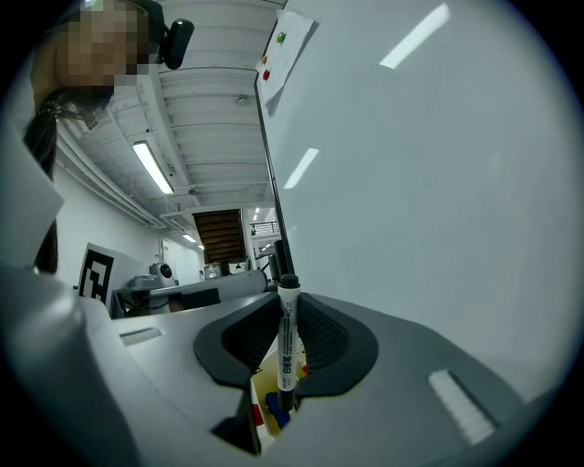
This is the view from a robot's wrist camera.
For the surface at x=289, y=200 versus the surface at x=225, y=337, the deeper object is the surface at x=289, y=200.
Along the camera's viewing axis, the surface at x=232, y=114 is 1291mm out.
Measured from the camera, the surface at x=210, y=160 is 1901mm away.
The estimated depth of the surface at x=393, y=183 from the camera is 69mm.
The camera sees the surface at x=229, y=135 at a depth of 1579mm.
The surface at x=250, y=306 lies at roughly 79mm from the camera.
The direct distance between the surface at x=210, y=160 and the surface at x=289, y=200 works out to 2417mm.
